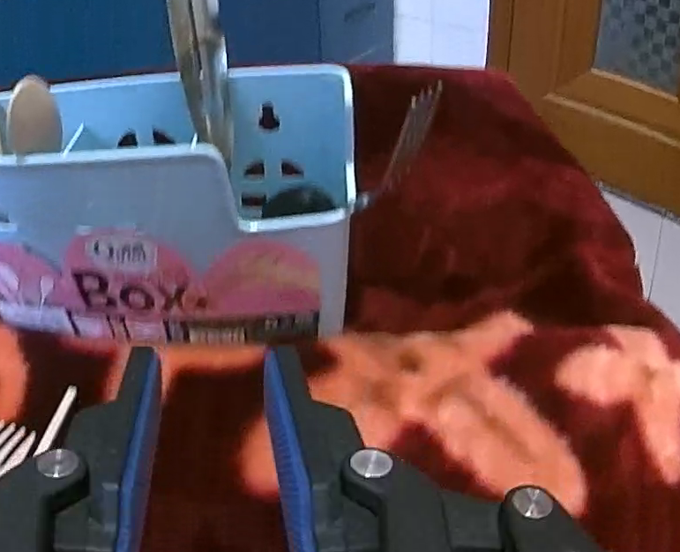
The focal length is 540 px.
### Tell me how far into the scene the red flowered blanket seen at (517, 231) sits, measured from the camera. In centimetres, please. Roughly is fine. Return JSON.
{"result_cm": 31}

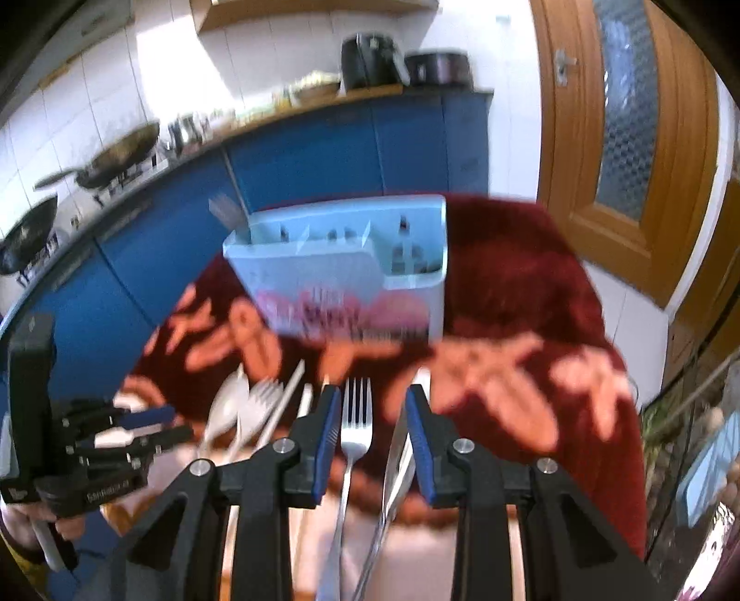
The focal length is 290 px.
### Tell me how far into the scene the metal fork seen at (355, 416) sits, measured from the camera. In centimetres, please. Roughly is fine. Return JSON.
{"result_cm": 21}

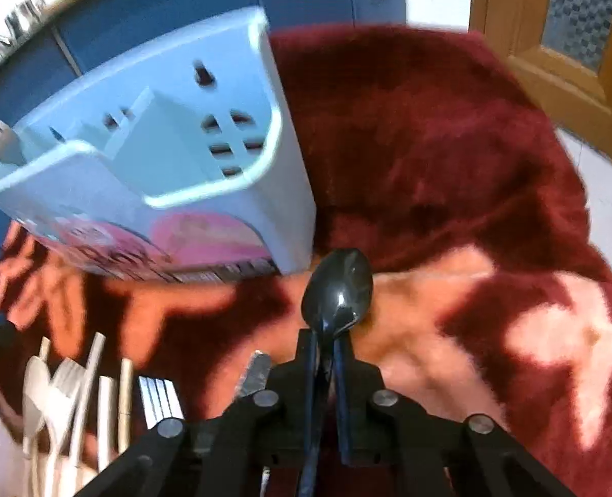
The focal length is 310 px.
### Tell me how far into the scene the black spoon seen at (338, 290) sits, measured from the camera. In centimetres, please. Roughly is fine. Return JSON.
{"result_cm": 12}

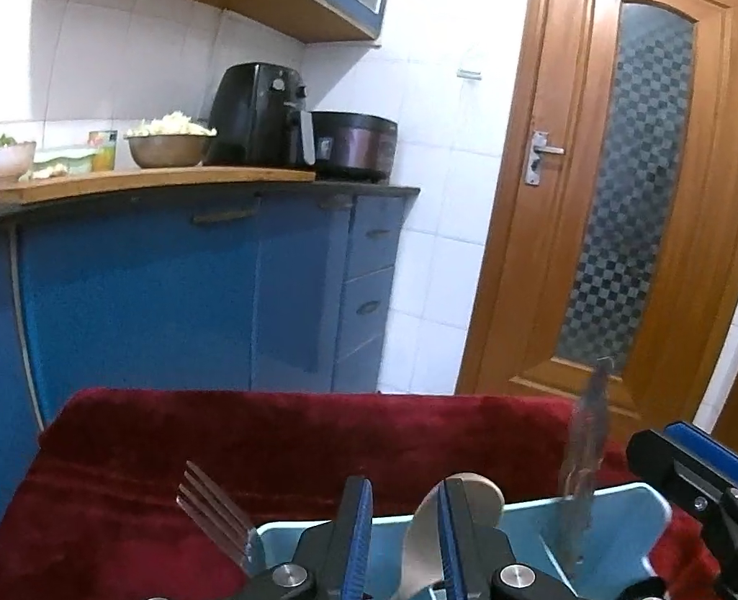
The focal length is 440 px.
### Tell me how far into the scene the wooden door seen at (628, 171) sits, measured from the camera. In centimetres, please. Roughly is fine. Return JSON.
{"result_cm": 119}

